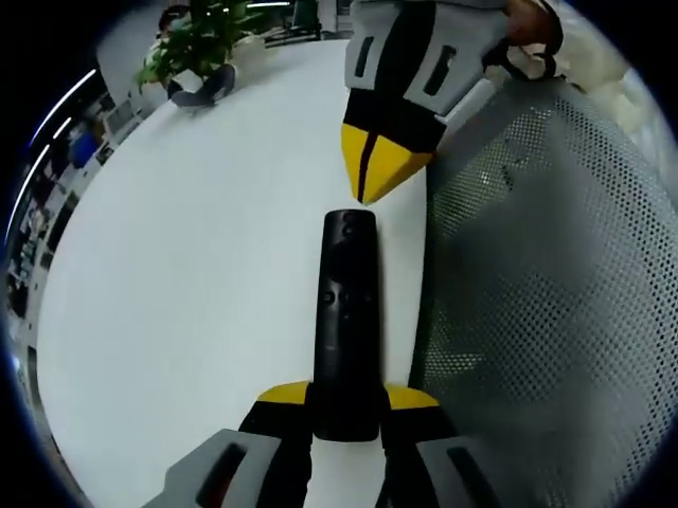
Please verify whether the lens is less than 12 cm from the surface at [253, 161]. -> no
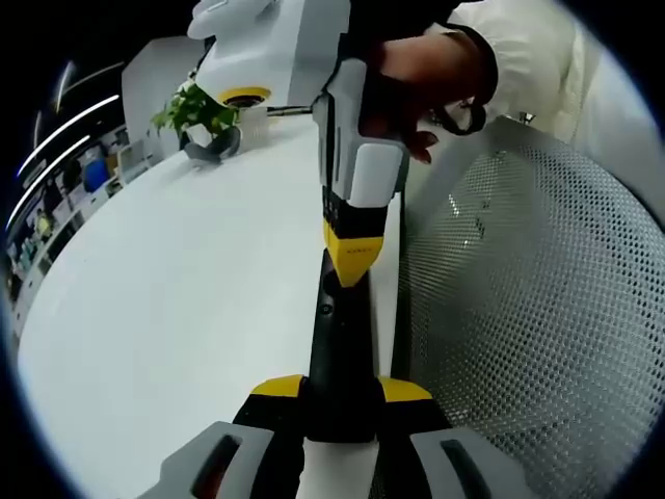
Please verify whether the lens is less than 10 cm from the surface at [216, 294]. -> no
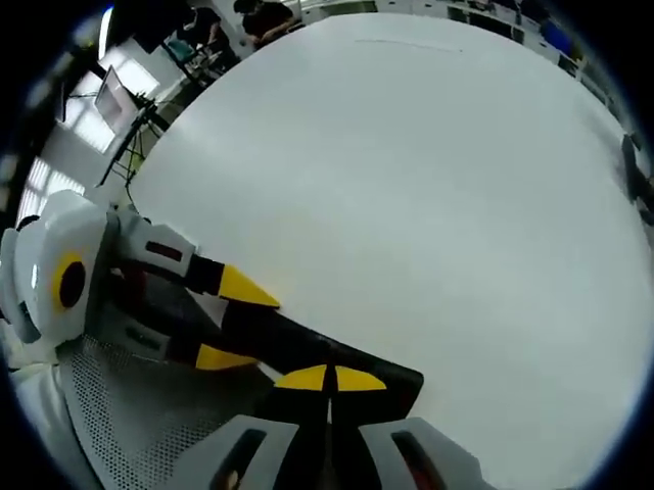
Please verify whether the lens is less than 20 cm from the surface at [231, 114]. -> no
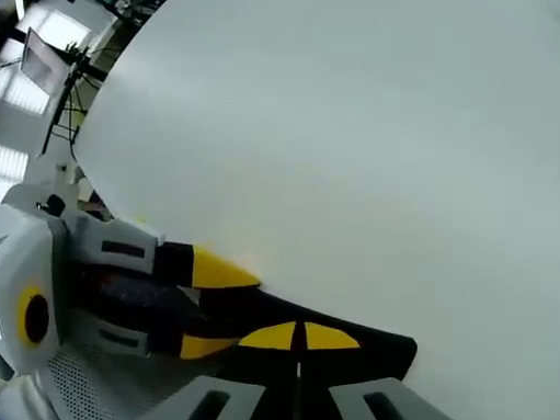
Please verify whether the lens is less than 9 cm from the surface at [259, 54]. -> no
